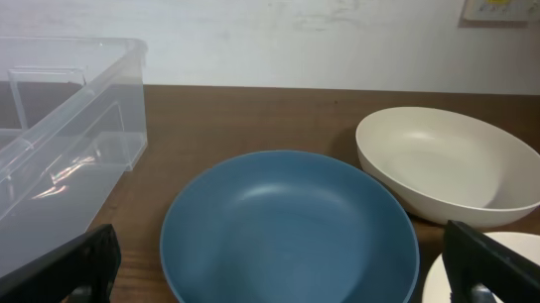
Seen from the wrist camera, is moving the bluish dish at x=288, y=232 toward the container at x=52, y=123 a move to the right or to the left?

Left

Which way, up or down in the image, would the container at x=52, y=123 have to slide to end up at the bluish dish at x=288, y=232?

Down

